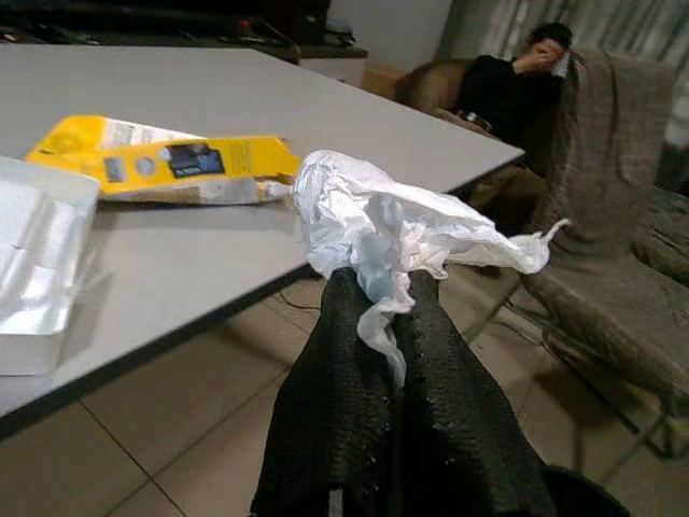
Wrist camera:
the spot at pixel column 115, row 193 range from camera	32 cm.
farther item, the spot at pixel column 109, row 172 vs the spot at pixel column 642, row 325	The spot at pixel column 642, row 325.
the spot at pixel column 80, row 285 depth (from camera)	25 cm.
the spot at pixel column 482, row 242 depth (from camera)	10 cm.
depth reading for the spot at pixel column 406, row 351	7 cm.
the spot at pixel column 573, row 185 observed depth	90 cm.
